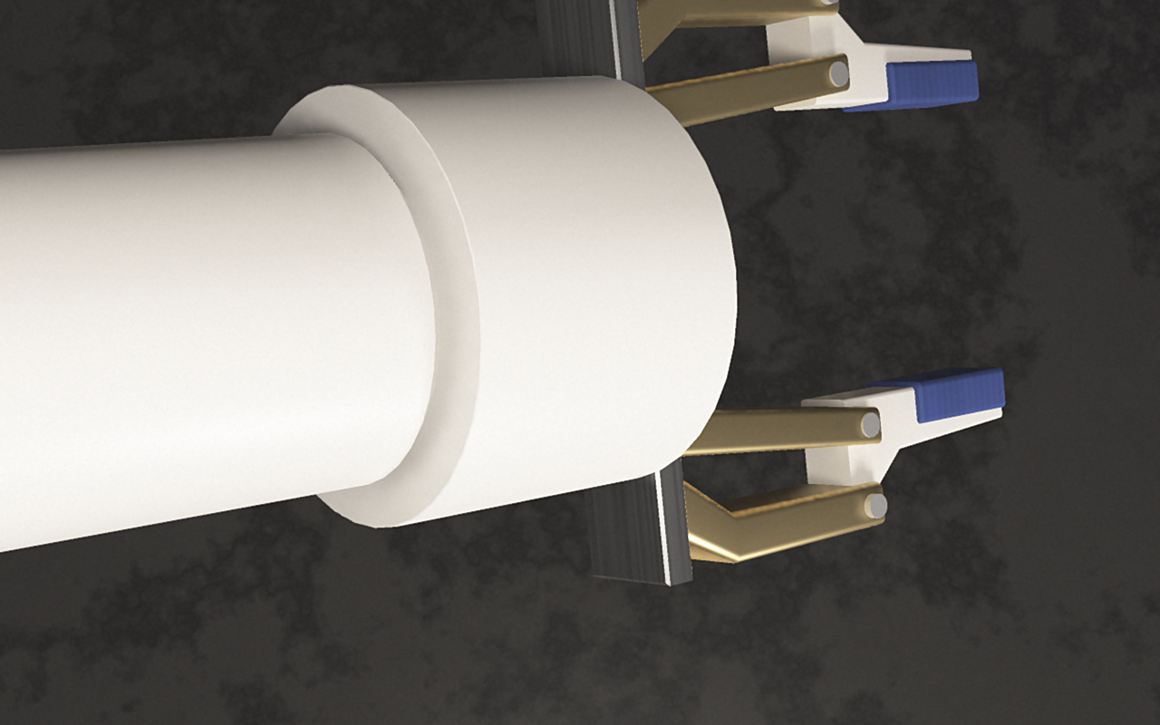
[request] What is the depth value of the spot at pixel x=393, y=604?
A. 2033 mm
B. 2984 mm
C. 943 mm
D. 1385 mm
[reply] D
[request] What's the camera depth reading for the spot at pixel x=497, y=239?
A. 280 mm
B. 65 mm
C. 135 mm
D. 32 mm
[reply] A
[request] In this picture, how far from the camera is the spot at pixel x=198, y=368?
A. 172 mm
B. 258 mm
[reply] B
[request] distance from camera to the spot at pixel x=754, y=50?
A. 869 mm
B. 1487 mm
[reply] B
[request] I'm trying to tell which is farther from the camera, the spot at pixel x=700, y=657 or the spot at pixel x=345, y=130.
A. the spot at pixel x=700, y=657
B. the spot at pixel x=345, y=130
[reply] A
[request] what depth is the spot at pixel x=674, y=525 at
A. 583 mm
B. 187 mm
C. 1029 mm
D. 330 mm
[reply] D
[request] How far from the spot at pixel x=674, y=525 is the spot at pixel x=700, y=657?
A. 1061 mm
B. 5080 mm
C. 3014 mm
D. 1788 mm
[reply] A
